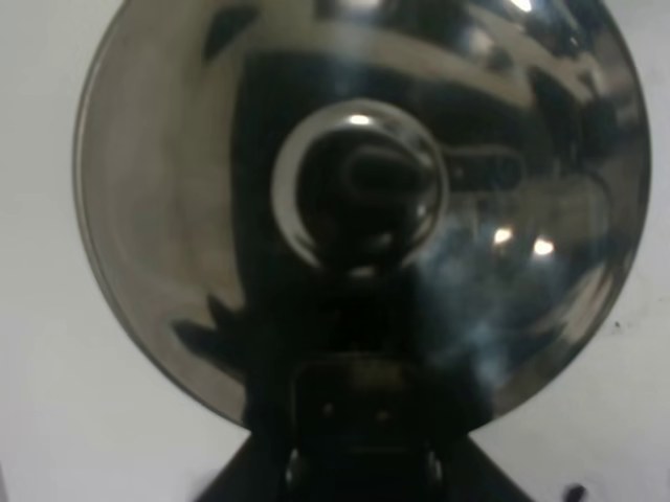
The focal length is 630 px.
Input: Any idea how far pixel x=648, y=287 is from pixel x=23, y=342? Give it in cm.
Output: 33.7
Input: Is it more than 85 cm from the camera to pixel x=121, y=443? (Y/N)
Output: N
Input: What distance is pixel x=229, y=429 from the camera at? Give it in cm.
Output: 32.5
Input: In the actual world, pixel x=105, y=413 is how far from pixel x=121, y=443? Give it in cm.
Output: 2.0
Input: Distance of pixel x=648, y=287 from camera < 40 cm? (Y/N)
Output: Y
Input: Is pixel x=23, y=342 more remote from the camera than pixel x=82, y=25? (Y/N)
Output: Y
